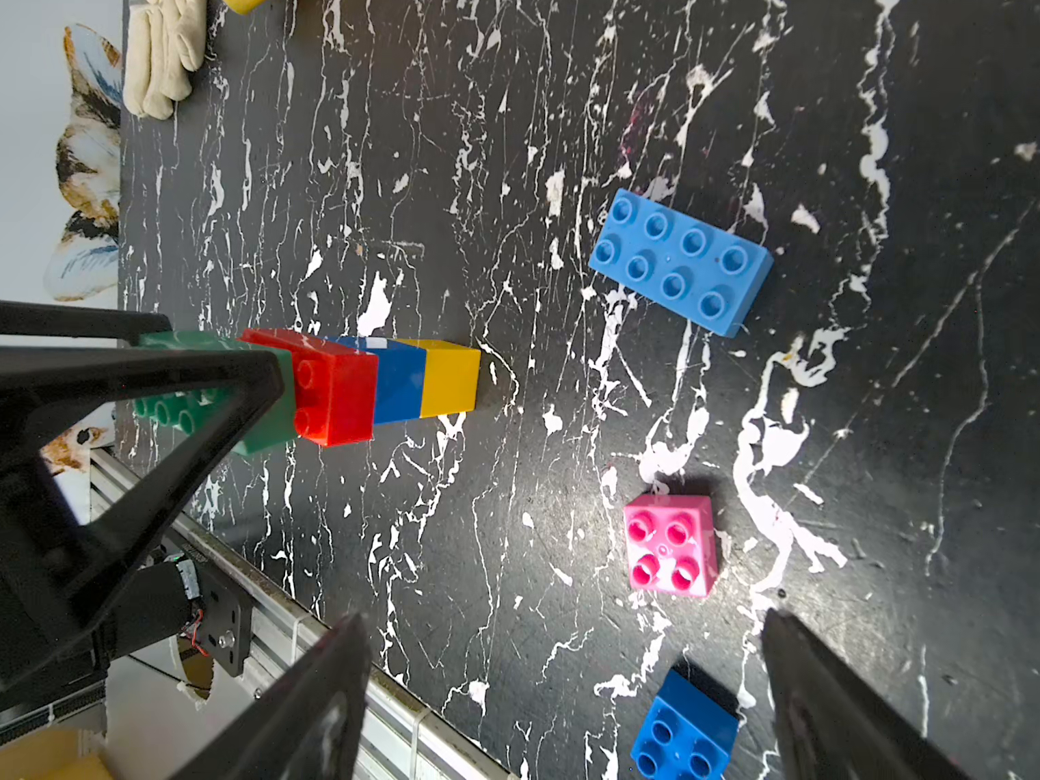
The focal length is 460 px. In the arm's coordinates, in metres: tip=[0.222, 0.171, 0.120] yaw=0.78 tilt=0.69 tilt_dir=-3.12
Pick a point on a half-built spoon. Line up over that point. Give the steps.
Half-built spoon: pixel (373, 386)
Spot straight below the gripper: (697, 517)
Error right in the picture ≈ -0.105 m
Error up in the picture ≈ 0.045 m
Picture right, in the arm's axes = (cos(yaw), sin(yaw)) = (cos(0.78), sin(0.78)) = (0.711, 0.703)
Picture up, in the arm's axes = (-sin(yaw), cos(yaw)) = (-0.703, 0.711)
Move = error right × picture right + error up × picture up = -0.105 × (0.711, 0.703) + 0.045 × (-0.703, 0.711) = (-0.106, -0.042) m
Goal = tip + move = (0.222, 0.171) + (-0.106, -0.042) = (0.116, 0.129) m
Distance to move = √((-0.106)² + (-0.042)²) = 0.114 m
Lined up before moving (within 0.02 m)? 0.114 ≥ 0.02, so no
